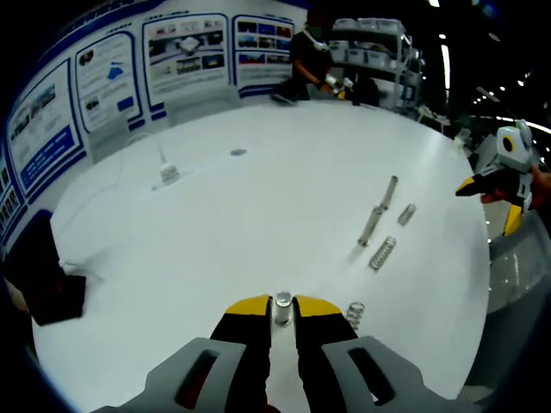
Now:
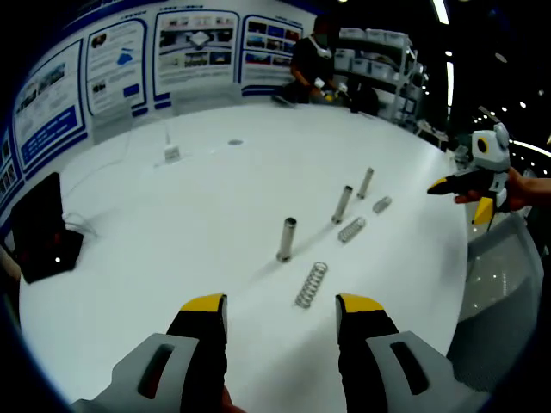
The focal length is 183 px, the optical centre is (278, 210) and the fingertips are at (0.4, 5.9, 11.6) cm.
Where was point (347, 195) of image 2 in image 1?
[376, 217]
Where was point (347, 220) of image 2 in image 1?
[374, 240]
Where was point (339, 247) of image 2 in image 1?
[371, 276]
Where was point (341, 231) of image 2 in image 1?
[372, 258]
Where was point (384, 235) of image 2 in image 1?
[413, 251]
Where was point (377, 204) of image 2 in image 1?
[402, 215]
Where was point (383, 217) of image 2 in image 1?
[409, 228]
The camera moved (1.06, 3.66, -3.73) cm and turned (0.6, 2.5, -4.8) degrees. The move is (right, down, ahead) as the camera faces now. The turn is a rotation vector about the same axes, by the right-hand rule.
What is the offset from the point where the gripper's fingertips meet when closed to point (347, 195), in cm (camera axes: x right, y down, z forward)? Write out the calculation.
Match in image 1: (376, 217)
Lens distortion: too large to triangulate
Depth ~ 22.2 cm
Right of the camera ~ 8.8 cm
Down from the camera ~ -1.9 cm
From the fingertips = (right, down, depth) - fingertips = (8.8, -1.9, 22.2) - (0.4, 5.9, 11.6) = (8.4, -7.8, 10.6) cm
If I closed now, would that point be between the fingertips? no
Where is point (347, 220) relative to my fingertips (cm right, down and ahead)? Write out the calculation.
Match in image 1: (374, 240)
Lens distortion: too large to triangulate
Depth ~ 26.1 cm
Right of the camera ~ 10.4 cm
Down from the camera ~ 1.5 cm
From the fingertips = (right, down, depth) - fingertips = (10.4, 1.5, 26.1) - (0.4, 5.9, 11.6) = (10.0, -4.4, 14.5) cm
If I closed now, would that point be between the fingertips? no
